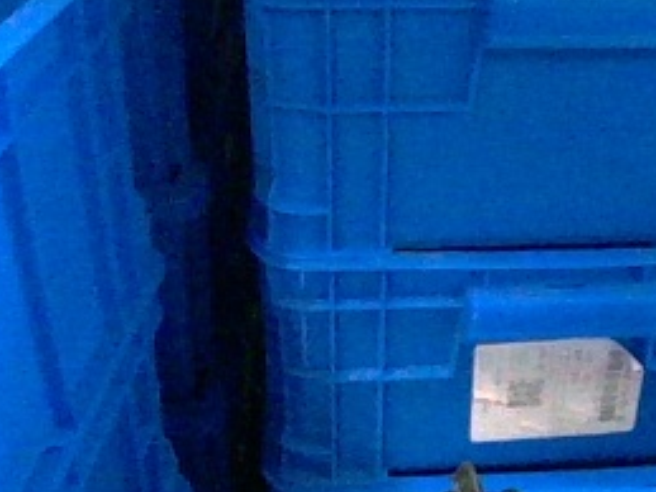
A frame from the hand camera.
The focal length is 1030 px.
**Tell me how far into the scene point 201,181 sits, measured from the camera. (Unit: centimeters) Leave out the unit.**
55.9

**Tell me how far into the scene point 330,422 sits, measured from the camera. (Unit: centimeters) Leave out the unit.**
56.0

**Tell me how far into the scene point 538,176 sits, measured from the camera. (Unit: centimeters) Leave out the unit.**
49.3

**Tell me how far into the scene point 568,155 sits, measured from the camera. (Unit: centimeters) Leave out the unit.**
48.8

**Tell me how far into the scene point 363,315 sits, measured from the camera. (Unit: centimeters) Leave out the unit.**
52.5

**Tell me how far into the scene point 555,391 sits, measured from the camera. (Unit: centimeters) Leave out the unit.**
56.0

